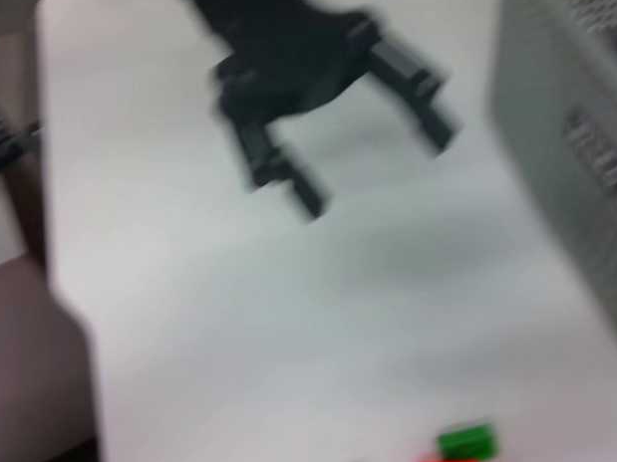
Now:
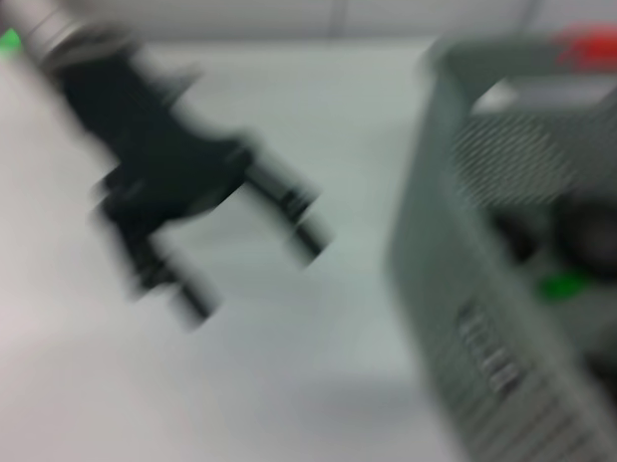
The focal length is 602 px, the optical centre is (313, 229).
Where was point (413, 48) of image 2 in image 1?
out of view
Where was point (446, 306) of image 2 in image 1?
[552, 120]
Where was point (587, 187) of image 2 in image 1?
out of view
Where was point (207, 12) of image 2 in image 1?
out of view
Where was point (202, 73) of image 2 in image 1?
out of view
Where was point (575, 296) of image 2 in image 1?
out of view
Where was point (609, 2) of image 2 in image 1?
out of view
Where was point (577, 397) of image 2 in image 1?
out of view
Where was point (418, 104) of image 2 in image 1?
out of view
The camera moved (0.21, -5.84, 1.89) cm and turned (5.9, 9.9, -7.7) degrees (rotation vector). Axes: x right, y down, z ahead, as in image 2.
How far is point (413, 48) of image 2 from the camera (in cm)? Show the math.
In image 1: out of view, so can't triangulate
Depth by eye ≈ 71.8 cm
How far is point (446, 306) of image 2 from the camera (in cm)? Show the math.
In image 1: (552, 120)
Lens distortion: small
With the camera's turn undone = (552, 120) rotated by (-5.9, -9.9, 7.7) degrees = (444, 211)
Parallax in y = 211 - 306 = -95 px
Pixels from centre = 211 - 229 = -18 px
Depth = (focal length * move down - pixels from centre * move ahead) / parallax = (602 * (-5.84) - (-18) * 1.89) / (-95) = (-3515.68 - (-34.02)) / (-95) = -3481.66 / (-95) = 36.6 cm
